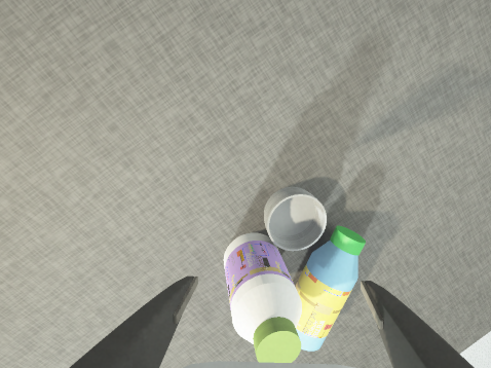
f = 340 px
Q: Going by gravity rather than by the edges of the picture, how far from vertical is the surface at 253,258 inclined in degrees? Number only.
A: 0
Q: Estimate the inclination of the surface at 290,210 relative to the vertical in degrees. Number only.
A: 90
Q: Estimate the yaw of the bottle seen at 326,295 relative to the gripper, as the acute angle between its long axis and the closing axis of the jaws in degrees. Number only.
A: 66
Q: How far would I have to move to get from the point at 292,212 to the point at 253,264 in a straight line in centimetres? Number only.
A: 7
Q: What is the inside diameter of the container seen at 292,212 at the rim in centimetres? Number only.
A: 5
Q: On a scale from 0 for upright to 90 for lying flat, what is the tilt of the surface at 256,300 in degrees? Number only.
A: 31
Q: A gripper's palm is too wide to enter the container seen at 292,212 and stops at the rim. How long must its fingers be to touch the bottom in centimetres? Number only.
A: 2
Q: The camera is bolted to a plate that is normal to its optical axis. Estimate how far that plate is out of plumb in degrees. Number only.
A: 69
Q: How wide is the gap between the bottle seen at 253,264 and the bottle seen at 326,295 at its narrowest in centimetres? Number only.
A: 2
